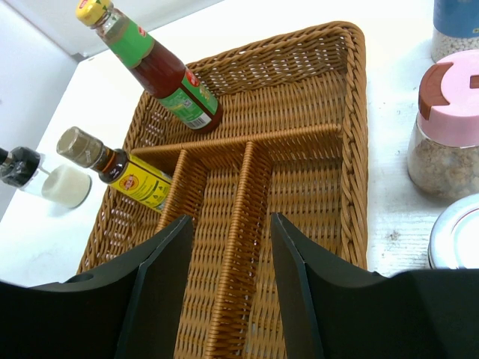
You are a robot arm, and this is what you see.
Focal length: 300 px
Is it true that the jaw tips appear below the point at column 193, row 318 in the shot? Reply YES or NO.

NO

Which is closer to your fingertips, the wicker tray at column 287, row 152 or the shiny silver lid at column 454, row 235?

shiny silver lid

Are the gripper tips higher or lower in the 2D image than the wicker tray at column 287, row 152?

lower

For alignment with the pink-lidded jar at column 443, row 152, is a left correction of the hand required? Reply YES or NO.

NO

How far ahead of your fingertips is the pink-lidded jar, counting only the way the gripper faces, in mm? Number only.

53

